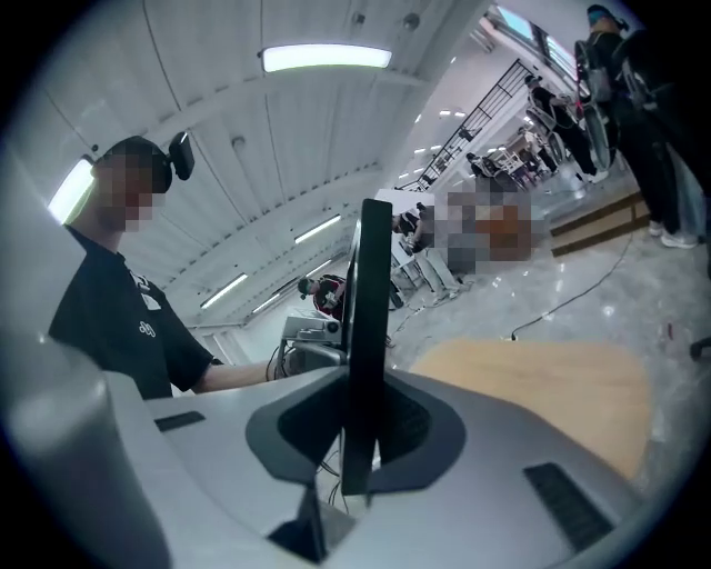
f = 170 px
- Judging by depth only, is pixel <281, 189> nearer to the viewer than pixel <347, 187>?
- yes
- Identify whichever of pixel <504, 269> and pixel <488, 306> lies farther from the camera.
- pixel <504, 269>
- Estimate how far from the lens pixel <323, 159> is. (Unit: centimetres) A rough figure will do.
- 217 centimeters
